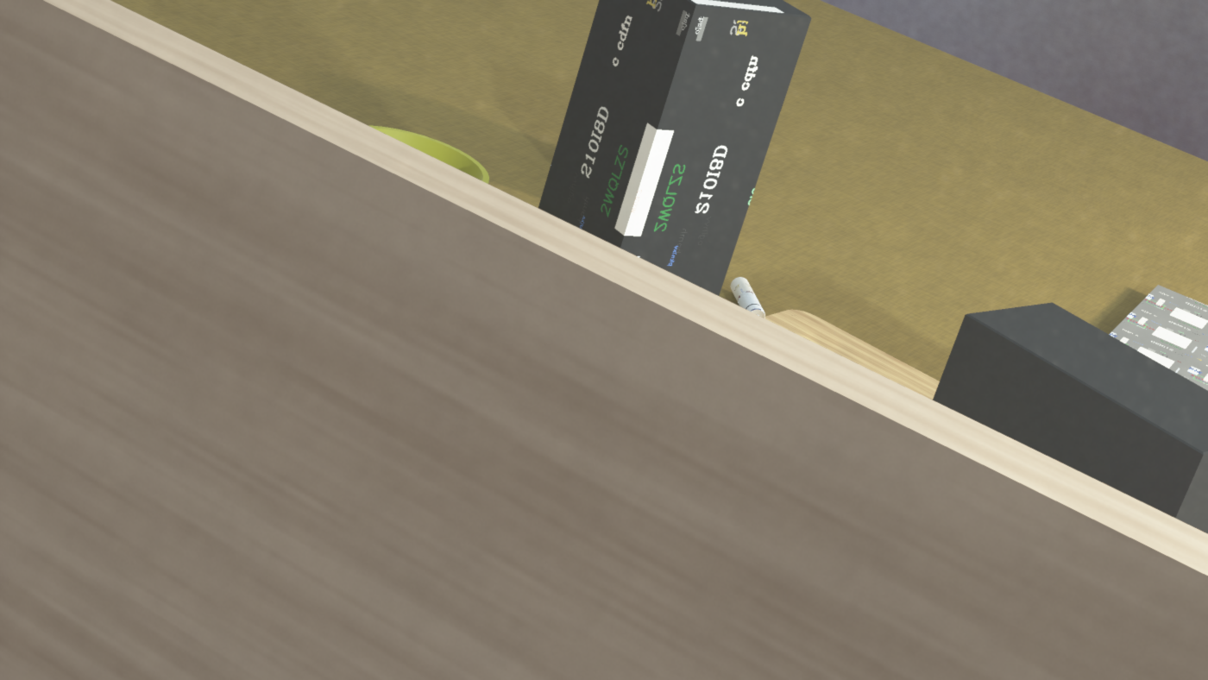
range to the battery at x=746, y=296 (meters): 1.2
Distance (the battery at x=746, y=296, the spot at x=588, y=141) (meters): 0.2
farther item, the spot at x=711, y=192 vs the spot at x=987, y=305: spot at x=987, y=305
